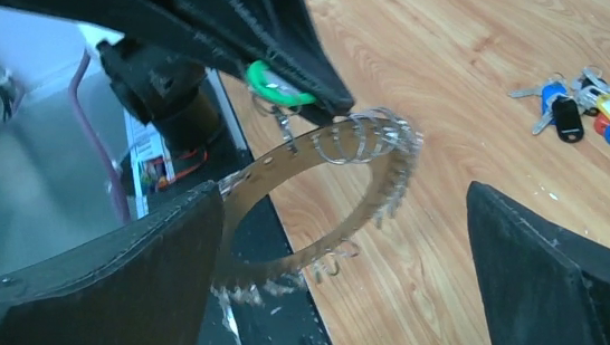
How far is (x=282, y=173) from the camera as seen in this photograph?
206 mm

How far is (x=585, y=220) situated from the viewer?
0.357 m

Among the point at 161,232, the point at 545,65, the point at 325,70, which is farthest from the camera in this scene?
the point at 545,65

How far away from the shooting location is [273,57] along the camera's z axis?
17.8 centimetres

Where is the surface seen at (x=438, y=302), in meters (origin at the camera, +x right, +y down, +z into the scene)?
(0.101, 0.097, 0.359)

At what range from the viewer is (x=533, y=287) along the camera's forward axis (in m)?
0.091

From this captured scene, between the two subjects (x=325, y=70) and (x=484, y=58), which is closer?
(x=325, y=70)

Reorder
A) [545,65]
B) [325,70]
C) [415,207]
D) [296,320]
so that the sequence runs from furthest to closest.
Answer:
[545,65] → [415,207] → [296,320] → [325,70]

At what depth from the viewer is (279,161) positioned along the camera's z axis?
0.202 meters

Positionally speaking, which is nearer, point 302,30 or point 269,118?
point 302,30

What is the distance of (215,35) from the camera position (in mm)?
177

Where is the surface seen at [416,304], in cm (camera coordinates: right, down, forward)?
(8.5, 9.9, 36.5)

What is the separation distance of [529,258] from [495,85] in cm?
41.8

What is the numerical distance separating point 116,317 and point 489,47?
19.89 inches

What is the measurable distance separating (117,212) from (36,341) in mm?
484

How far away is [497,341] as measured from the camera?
0.116 m

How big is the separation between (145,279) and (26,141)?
666mm

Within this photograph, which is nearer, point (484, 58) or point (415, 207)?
point (415, 207)

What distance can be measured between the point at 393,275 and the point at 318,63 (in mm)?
237

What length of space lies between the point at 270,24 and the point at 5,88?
699 millimetres

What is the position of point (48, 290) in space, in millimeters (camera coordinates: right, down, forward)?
(-36, 17, 73)

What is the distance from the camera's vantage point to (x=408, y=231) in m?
0.404

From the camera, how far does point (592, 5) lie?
0.493m
